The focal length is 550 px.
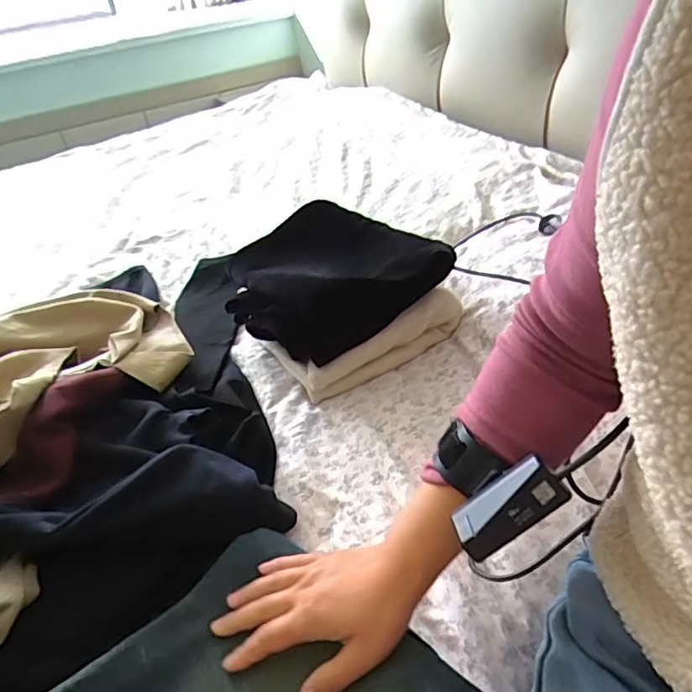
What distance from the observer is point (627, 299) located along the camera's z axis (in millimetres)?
196

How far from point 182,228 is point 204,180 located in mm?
208

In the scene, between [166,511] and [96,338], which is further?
[96,338]

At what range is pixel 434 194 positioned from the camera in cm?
91.3

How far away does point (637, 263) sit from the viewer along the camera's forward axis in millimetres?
190

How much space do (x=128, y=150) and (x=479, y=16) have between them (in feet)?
3.097

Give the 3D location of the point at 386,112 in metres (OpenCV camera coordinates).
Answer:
(0.088, -0.501, 1.180)

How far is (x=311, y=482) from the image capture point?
564 mm

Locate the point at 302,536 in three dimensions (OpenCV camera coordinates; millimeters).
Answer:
(-42, 183, 527)

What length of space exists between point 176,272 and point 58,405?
42.7cm

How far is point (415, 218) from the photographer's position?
88.2 cm

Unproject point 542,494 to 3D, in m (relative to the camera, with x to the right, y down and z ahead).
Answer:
(0.117, 0.088, 0.326)

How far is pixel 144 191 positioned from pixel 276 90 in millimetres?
677

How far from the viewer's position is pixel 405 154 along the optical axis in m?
1.032

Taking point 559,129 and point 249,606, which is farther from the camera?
point 559,129

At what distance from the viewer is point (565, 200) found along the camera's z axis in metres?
0.787

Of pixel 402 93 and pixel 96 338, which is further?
pixel 402 93

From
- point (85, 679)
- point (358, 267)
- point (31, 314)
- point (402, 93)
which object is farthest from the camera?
point (402, 93)

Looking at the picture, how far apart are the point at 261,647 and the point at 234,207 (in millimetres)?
899

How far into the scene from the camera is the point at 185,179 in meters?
1.273

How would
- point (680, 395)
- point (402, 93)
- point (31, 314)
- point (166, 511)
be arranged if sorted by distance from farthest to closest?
1. point (402, 93)
2. point (31, 314)
3. point (166, 511)
4. point (680, 395)

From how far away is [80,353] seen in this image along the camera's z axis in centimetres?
72.3

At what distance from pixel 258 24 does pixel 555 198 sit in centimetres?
202.7
